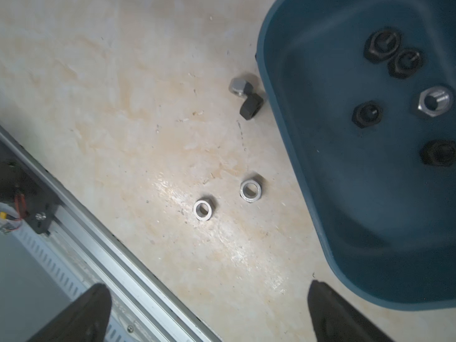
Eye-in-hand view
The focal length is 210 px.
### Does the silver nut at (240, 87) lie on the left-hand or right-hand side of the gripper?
Right

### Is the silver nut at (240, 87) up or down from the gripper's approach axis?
Up

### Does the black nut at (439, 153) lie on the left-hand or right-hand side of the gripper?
Right

